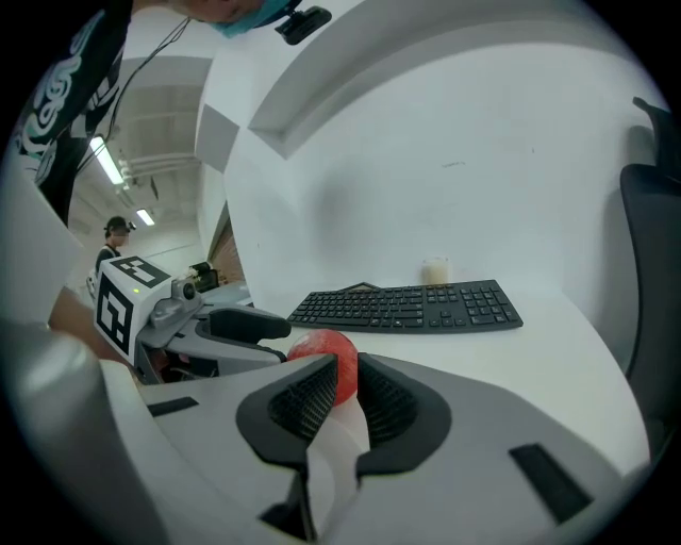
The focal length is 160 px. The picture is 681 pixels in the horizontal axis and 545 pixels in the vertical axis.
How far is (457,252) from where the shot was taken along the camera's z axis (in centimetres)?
31.8

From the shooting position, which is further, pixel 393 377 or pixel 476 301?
pixel 476 301

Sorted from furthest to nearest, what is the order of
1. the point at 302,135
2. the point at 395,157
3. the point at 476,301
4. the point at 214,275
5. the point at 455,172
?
the point at 214,275
the point at 302,135
the point at 395,157
the point at 455,172
the point at 476,301

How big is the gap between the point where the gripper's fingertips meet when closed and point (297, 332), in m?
0.236

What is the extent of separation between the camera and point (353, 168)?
1.388 ft

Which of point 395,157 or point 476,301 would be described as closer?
point 476,301

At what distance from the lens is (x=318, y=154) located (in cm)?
48.9

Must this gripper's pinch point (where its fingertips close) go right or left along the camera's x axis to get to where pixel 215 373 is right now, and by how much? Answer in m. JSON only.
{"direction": "left", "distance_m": 0.095}

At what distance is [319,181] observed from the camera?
52.4 cm

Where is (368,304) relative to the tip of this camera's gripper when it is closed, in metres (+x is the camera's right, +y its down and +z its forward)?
(0.058, 0.007, 0.211)

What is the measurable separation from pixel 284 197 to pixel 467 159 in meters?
0.644

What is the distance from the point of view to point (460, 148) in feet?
0.791

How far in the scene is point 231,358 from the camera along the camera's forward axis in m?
0.100

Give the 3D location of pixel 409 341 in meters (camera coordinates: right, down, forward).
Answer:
(0.099, 0.099, 0.223)

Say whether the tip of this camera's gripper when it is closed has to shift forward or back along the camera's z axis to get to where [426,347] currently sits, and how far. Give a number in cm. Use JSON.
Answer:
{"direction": "forward", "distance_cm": 9.4}

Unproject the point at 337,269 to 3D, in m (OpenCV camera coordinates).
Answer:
(-0.020, -0.020, 0.594)

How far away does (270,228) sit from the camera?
59.6cm

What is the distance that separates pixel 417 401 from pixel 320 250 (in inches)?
23.89

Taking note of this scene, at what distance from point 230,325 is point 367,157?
0.485 meters

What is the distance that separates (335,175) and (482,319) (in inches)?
20.97

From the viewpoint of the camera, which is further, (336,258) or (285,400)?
(336,258)

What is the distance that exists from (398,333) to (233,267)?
234.4 centimetres

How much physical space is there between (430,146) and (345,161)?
0.251 meters

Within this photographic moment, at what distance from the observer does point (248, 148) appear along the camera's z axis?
0.500 metres

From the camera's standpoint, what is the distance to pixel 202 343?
101 millimetres

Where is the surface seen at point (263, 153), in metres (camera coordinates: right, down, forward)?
(-0.336, -0.511, 0.544)

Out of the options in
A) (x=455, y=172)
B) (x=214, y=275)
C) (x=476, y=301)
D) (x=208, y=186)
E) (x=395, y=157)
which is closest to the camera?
(x=476, y=301)
